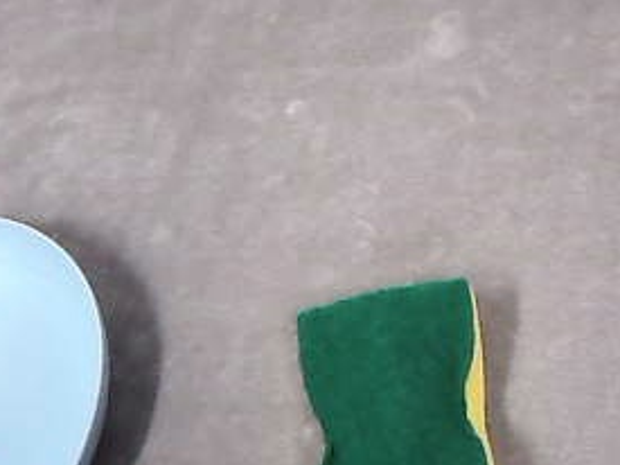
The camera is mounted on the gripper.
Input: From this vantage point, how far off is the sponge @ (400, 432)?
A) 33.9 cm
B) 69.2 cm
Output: A) 33.9 cm
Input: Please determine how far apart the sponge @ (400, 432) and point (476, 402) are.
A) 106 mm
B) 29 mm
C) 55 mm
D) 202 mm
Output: B) 29 mm
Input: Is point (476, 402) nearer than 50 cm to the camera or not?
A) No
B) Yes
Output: B) Yes
